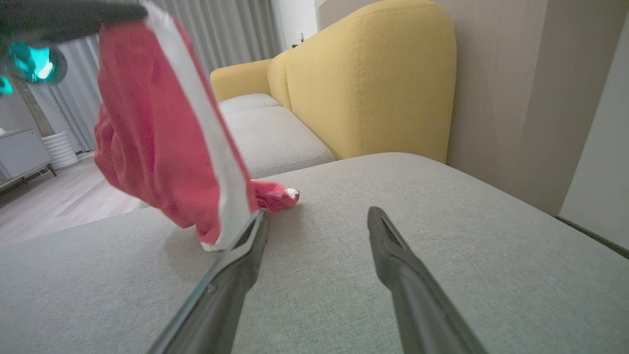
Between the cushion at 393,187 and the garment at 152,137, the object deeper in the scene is the cushion.
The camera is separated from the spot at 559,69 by 0.483 metres.
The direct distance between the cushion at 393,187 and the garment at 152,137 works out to 0.314 metres.
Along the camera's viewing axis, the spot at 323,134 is 0.906 metres out.
